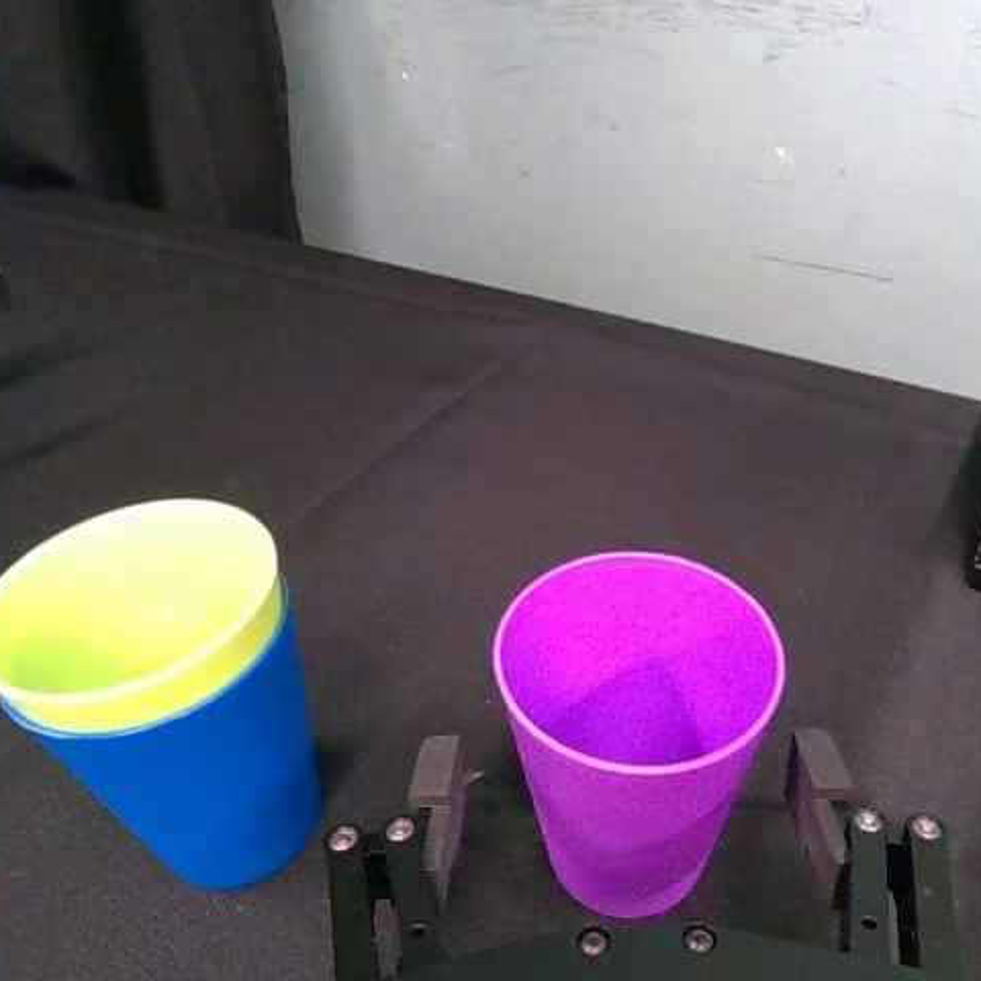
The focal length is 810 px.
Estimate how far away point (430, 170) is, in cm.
85.6
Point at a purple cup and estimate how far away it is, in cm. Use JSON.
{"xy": [636, 663], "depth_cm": 21.9}
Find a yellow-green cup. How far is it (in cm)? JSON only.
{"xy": [127, 618], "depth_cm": 20.7}
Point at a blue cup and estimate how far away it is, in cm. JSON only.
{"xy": [213, 785], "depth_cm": 18.4}
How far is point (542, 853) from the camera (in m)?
0.226
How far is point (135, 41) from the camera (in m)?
0.733
